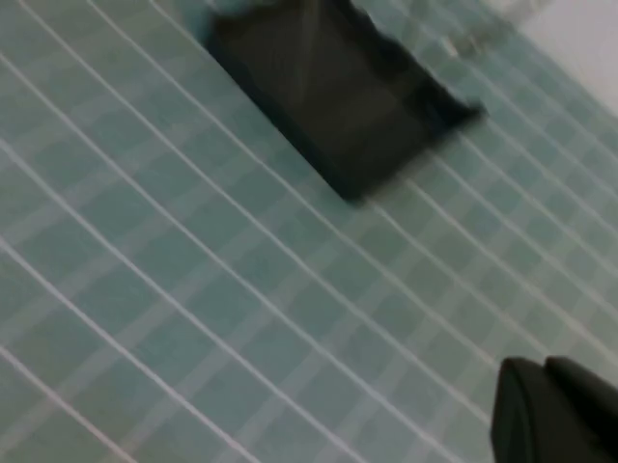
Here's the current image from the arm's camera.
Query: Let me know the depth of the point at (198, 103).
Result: Depth: 42.1 centimeters.
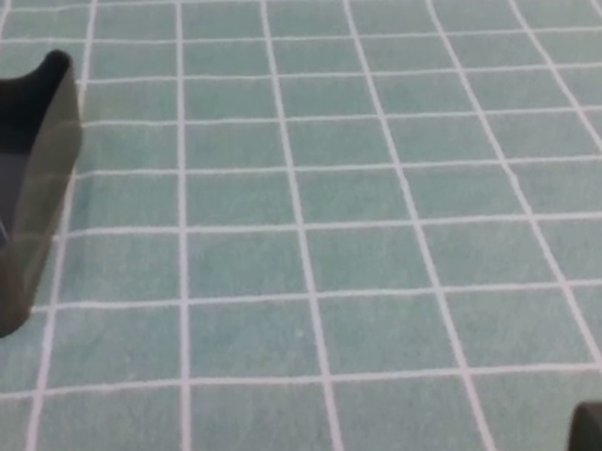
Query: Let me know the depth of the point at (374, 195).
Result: Depth: 38.9 centimeters.
